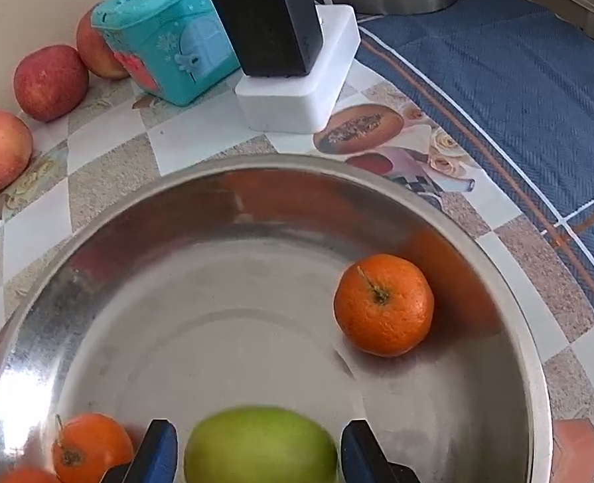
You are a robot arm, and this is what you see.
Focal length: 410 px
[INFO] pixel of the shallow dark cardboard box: no shallow dark cardboard box visible
[INFO] the green mango vs the spot at pixel [111, 405] nearer camera: the green mango
[INFO] spatial distance the steel bowl located at [230, 200] to the spot at pixel [129, 289]: 6.7 cm
